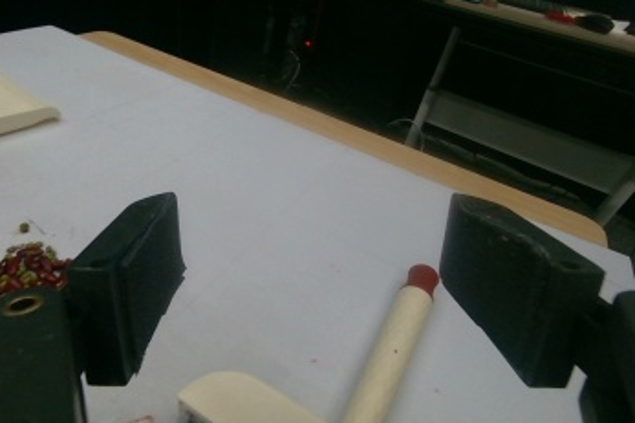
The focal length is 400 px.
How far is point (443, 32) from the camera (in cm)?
147.6
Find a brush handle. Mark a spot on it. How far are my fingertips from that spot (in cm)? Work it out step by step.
Where the fingertips would meet: pixel (310, 229), depth ≈ 11.2 cm
Brush handle: pixel (392, 350), depth ≈ 22.9 cm
Forward = object depth - fingertip depth = 22.9 - 11.2 = 11.7 cm
Right of the fingertips ≈ 5.7 cm
Down from the fingertips ≈ 7.7 cm
Total distance = sqrt(forward^2 + right^2 + down^2) = sqrt(11.7^2 + 5.7^2 + 7.7^2) = 15.1 cm
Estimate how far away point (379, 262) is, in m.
0.311
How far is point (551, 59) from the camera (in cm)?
132.9
